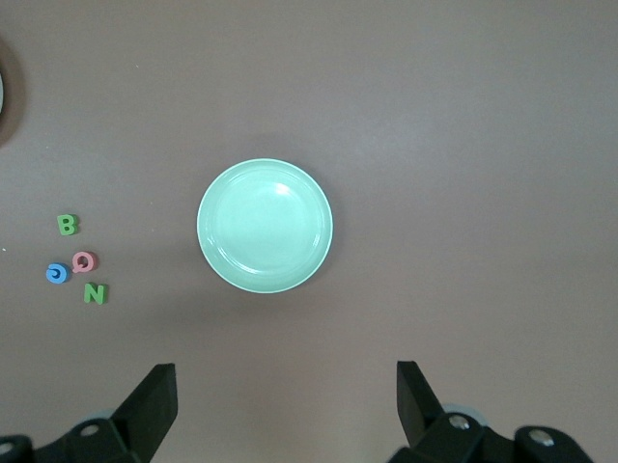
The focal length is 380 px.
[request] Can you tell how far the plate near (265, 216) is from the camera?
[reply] 0.566 metres
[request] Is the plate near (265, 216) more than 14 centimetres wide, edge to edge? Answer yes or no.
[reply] Yes
